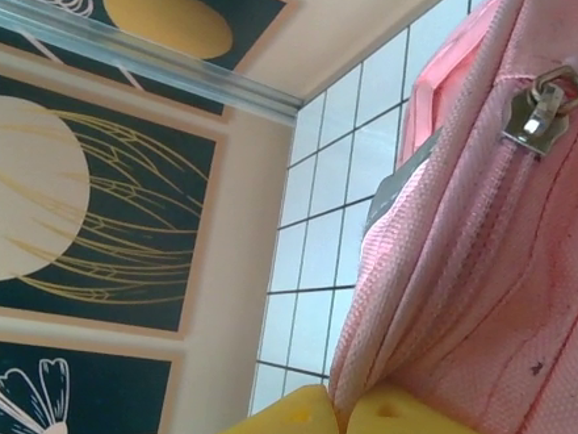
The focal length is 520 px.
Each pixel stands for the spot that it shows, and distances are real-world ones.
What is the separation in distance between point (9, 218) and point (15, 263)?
6.1 cm

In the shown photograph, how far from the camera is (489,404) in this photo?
0.089 m

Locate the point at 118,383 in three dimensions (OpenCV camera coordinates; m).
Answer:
(-0.236, 0.232, 0.738)

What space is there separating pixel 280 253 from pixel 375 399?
70.1 centimetres

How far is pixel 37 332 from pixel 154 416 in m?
0.196

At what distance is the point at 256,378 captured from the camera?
75.2cm

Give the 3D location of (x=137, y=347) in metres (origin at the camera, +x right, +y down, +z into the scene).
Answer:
(-0.215, 0.187, 0.754)

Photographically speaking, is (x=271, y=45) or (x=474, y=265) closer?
(x=474, y=265)

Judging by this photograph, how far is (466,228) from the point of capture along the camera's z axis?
85 millimetres

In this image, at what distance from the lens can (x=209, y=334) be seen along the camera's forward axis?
79.3 centimetres

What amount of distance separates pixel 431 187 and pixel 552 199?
2.8cm

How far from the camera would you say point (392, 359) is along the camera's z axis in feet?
0.274

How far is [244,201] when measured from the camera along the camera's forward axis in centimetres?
85.2

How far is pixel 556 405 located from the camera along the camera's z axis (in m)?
0.086

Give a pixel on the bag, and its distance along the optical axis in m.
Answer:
(566, 245), 0.096 m

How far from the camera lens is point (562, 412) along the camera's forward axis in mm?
85

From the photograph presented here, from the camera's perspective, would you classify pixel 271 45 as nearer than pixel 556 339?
No
